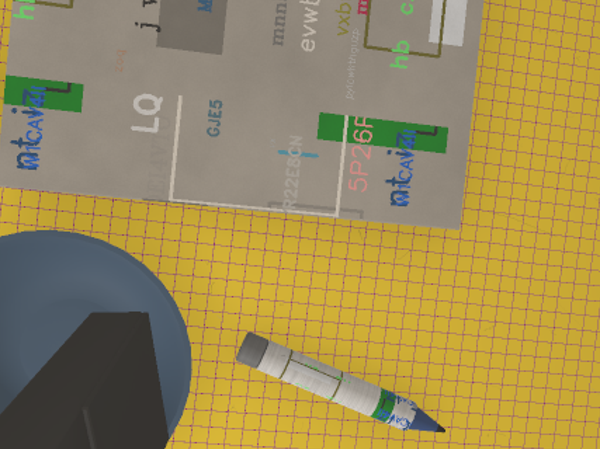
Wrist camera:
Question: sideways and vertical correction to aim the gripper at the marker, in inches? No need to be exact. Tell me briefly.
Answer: 1 in left and 6 in down in the tool frame.

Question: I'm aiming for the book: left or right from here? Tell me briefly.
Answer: Left, as far as I can tell.

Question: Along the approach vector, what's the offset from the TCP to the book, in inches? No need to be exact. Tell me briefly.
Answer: 10 in in the pointing direction.

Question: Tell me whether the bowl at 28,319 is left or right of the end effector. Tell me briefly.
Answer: That's left.

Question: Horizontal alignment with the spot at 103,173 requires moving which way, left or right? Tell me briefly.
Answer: Easy: left.

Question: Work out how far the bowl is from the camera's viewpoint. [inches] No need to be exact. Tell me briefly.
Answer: About 14 in from the camera.

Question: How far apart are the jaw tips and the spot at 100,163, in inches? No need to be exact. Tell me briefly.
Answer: About 11 in.

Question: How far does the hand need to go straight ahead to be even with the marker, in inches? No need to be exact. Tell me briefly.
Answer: Roughly 8 in ahead of the tips.

